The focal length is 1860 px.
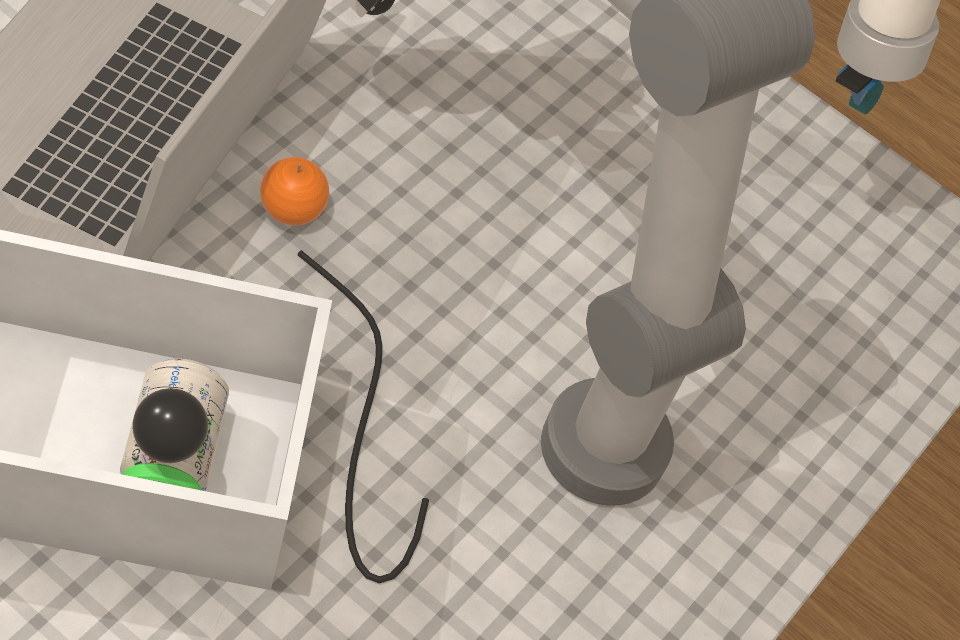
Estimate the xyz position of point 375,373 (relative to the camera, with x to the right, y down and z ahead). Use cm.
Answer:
(-8.9, 4.6, 158.3)

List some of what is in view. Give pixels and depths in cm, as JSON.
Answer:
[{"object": "laptop", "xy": [125, 105], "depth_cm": 168.0}]

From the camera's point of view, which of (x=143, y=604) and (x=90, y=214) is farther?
(x=90, y=214)

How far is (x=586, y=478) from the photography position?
1.535 meters

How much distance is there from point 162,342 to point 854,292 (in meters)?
0.648

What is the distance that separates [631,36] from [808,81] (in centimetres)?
187.2

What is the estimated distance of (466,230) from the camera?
5.558ft

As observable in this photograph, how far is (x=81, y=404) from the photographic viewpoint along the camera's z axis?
1.515 meters

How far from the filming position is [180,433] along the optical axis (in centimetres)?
138.4

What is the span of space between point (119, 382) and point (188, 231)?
0.169m

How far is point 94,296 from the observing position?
149.6cm

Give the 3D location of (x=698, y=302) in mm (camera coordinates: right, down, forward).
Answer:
(162, -13, 1375)

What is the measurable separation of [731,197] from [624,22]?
604 millimetres

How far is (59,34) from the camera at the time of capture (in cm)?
171.2

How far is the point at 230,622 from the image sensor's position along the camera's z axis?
1.439 metres

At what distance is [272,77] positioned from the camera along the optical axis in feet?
5.505

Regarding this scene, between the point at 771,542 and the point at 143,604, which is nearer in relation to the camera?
the point at 143,604
